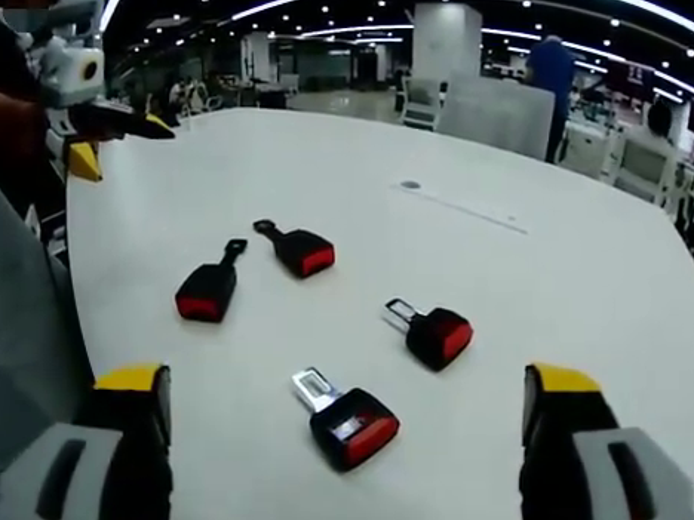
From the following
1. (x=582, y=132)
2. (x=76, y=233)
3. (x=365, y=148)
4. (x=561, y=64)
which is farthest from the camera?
(x=582, y=132)

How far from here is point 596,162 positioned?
86.70 inches

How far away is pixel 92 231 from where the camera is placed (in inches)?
16.46

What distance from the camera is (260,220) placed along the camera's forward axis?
0.45 meters

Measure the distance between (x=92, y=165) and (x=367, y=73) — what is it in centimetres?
669.3

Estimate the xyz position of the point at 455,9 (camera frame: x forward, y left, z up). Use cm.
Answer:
(390.1, -197.3, 427.3)

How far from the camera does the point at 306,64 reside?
5.69 meters

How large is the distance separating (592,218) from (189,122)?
1.68 m

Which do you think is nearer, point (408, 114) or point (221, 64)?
point (408, 114)

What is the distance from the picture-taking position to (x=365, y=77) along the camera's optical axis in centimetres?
570.3

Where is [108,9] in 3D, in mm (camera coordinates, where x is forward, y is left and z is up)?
(2569, 3730, 3821)

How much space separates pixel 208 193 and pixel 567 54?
2799mm

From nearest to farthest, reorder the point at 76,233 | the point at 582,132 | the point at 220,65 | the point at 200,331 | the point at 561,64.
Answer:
the point at 200,331, the point at 76,233, the point at 561,64, the point at 582,132, the point at 220,65

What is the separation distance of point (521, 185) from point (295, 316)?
63.1cm

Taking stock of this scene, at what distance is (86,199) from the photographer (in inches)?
21.22

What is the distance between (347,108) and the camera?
5011 millimetres

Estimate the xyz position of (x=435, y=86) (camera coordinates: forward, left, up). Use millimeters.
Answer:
(2761, -925, 1749)

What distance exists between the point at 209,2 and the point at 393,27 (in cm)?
380.3

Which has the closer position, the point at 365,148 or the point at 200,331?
the point at 200,331

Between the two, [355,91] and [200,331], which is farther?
[355,91]

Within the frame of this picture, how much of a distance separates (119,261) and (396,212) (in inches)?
17.15

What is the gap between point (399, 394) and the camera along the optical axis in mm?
234

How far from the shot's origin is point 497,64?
16.980 ft
